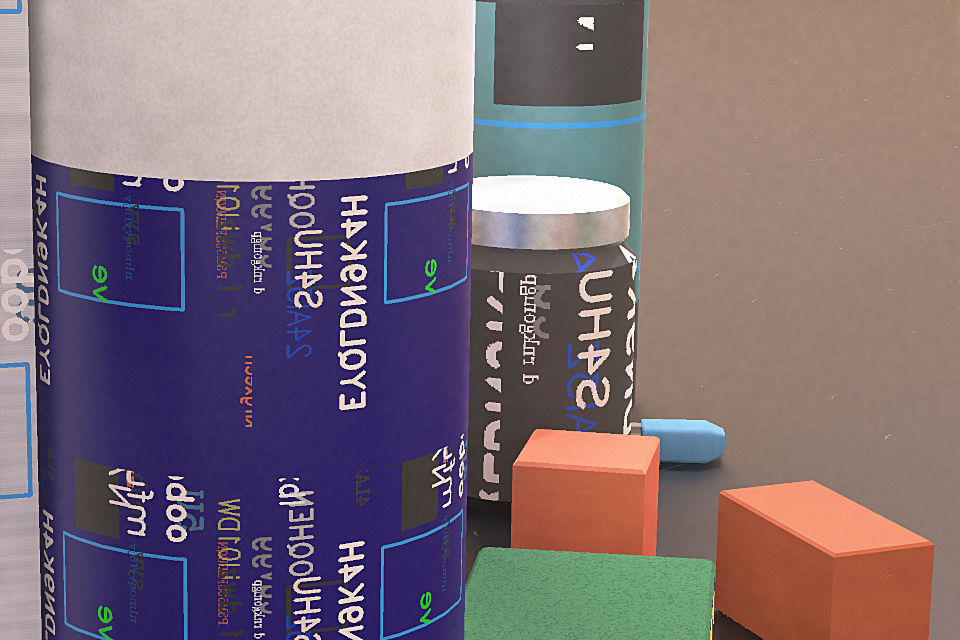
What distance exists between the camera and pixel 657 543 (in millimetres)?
738

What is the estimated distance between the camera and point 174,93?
1.429ft

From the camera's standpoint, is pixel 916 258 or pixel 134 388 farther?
pixel 916 258

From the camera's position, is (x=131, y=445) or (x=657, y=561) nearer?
(x=131, y=445)

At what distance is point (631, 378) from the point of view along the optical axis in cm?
77.5

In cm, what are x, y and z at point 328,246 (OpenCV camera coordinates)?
(-2.8, -1.3, 44.4)

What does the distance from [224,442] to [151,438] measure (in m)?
0.01

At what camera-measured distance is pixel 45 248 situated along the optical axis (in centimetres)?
46.1

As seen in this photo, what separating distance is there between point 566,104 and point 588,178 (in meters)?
0.03

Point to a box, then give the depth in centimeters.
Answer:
(819,567), 62.6 centimeters

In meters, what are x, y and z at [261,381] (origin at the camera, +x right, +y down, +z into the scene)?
(-0.040, 0.011, 0.447)

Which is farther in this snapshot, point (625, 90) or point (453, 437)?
point (625, 90)

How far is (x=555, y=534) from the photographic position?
0.69 meters

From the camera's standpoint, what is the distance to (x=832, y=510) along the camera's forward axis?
2.152ft

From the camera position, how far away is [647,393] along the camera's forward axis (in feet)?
3.01

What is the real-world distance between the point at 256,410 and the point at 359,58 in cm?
6.7

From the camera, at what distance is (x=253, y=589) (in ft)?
1.49

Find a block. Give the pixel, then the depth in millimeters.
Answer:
(586, 493), 685 millimeters

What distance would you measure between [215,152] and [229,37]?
0.02 m
